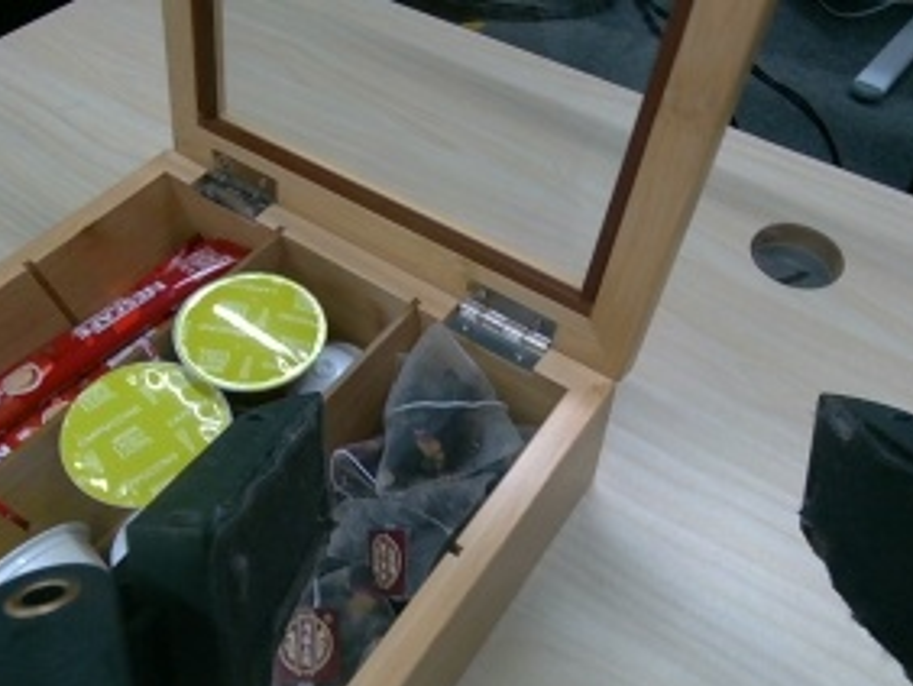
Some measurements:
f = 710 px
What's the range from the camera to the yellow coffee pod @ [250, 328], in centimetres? Close to 25.7 cm.
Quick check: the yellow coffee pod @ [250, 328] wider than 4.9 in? No
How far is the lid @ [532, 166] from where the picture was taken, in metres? Around 0.236 m.
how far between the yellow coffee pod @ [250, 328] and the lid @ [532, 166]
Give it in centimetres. About 11.7 cm apart.
